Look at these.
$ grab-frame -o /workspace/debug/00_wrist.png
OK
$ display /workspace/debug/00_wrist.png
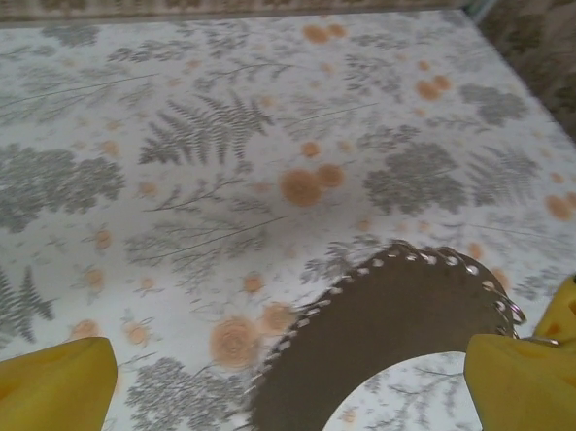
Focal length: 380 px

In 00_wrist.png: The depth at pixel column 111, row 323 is 0.295 meters.
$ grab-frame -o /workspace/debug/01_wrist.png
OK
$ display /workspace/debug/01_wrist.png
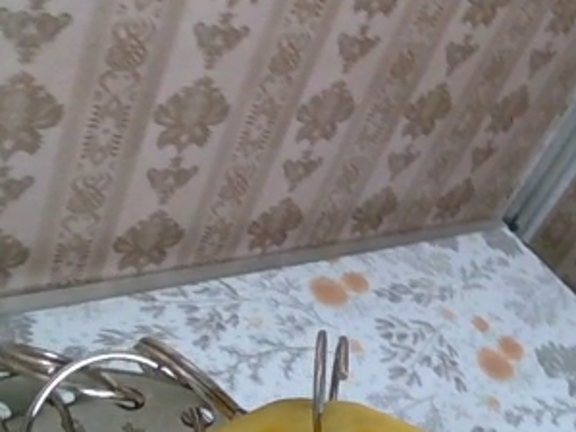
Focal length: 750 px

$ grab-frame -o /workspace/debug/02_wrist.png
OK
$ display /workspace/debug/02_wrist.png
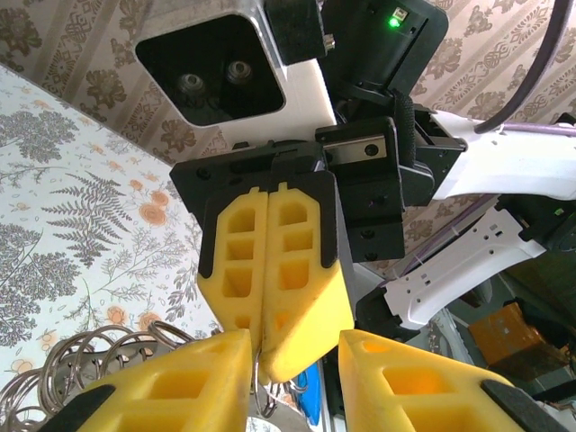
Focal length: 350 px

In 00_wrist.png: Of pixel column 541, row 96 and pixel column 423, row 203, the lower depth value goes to pixel column 423, row 203.
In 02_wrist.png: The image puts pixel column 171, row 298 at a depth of 0.439 meters.
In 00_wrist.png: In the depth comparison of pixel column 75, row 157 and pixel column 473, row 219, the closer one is pixel column 75, row 157.
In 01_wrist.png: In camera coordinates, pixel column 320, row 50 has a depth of 0.629 meters.
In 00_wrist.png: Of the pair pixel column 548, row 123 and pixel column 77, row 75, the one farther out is pixel column 548, row 123.
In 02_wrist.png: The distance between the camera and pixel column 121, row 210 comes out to 0.478 meters.
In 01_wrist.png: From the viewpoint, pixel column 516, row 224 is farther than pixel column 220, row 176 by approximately 0.363 meters.
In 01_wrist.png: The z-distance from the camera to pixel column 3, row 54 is 0.477 meters.
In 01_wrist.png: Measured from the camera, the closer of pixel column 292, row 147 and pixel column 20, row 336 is pixel column 20, row 336.
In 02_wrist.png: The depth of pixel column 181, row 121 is 0.647 meters.
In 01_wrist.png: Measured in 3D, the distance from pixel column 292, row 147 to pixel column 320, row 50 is 0.104 meters.
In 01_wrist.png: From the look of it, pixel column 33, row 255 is 0.615 meters from the camera.
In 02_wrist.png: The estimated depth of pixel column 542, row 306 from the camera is 3.519 meters.
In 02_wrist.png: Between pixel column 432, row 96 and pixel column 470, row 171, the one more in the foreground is pixel column 470, row 171.
